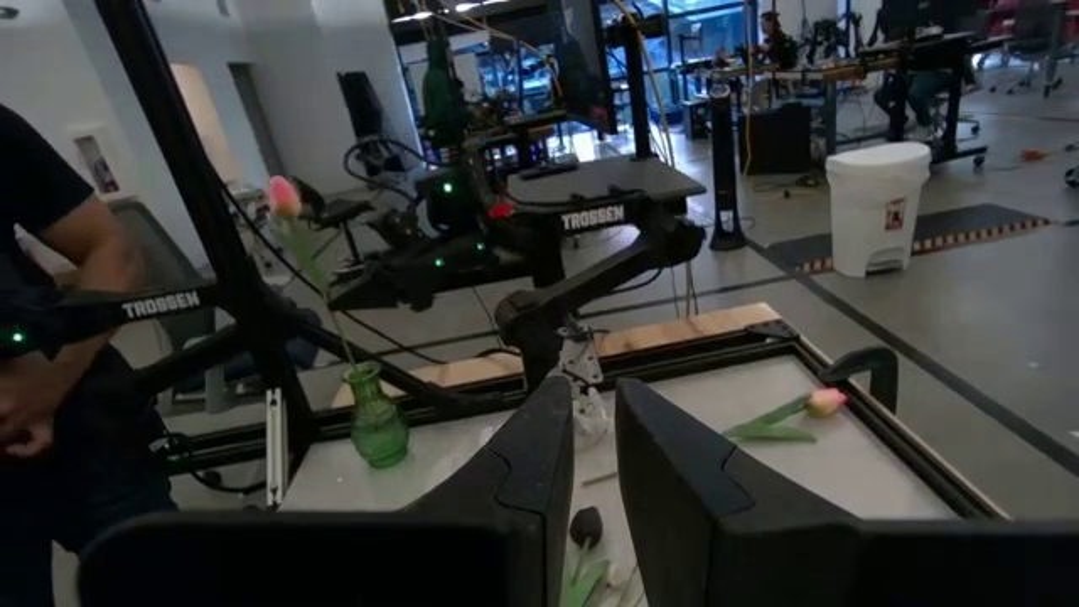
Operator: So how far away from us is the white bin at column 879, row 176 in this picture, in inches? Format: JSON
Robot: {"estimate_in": 103.5}
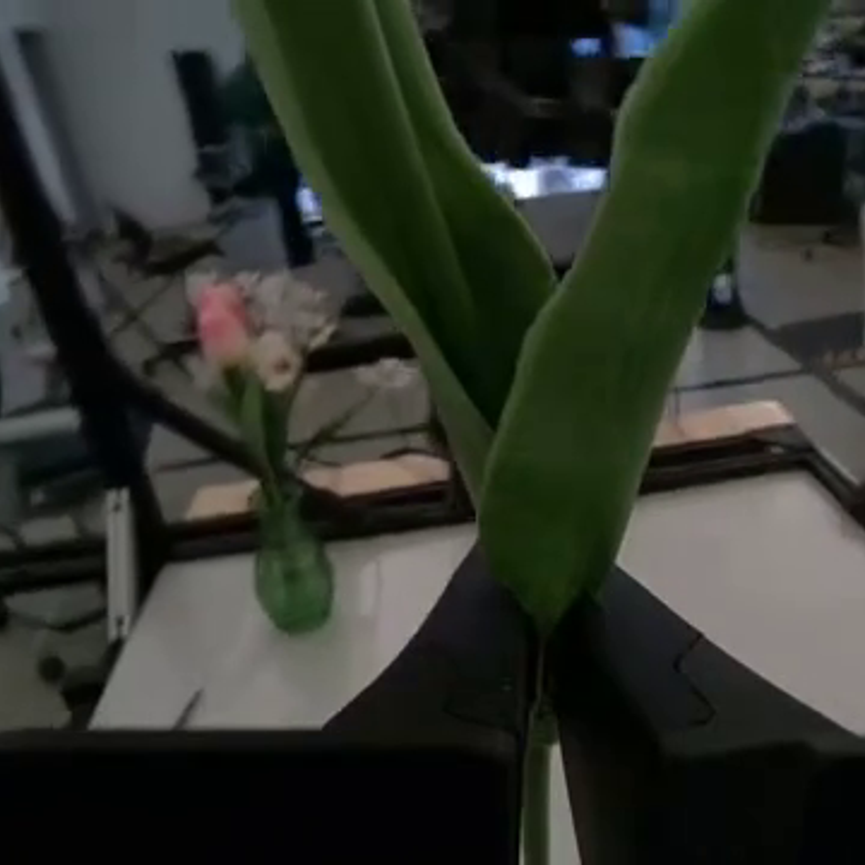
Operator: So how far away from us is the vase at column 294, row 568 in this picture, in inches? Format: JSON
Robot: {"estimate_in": 27.5}
